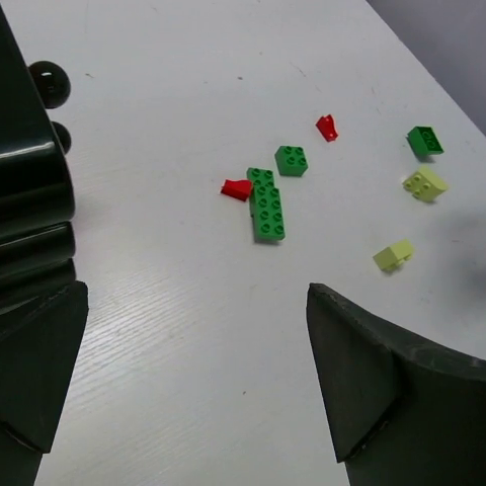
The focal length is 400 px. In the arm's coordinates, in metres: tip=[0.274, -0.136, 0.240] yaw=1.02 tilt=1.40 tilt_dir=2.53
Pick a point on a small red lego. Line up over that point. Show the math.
Small red lego: pixel (240, 189)
Spot straight below the gripper: (125, 389)
Gap right in the image ≈ 0.105 m
Gap up in the image ≈ 0.218 m
Image right, in the arm's axes = (cos(yaw), sin(yaw)) = (cos(1.02), sin(1.02)) = (0.523, 0.852)
Image up, in the arm's axes = (-sin(yaw), cos(yaw)) = (-0.852, 0.523)
Move = gap right × image right + gap up × image up = 0.105 × (0.523, 0.852) + 0.218 × (-0.852, 0.523) = (-0.131, 0.203) m
New position = tip + move = (0.274, -0.136) + (-0.131, 0.203) = (0.143, 0.067) m
Length of the move = √((-0.131)² + 0.203²) = 0.242 m
Lined up before moving (within 0.02 m)? 0.242 ≥ 0.02, so no
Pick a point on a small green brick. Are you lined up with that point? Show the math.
Small green brick: pixel (290, 157)
Spot straight below the gripper: (125, 389)
Gap right in the image ≈ 0.168 m
Gap up in the image ≈ 0.275 m
Image right, in the arm's axes = (cos(yaw), sin(yaw)) = (cos(1.02), sin(1.02)) = (0.523, 0.852)
Image up, in the arm's axes = (-sin(yaw), cos(yaw)) = (-0.852, 0.523)
Move = gap right × image right + gap up × image up = 0.168 × (0.523, 0.852) + 0.275 × (-0.852, 0.523) = (-0.146, 0.287) m
New position = tip + move = (0.274, -0.136) + (-0.146, 0.287) = (0.128, 0.151) m
Length of the move = √((-0.146)² + 0.287²) = 0.322 m
Lined up (within 0.02 m)? 0.322 ≥ 0.02, so no
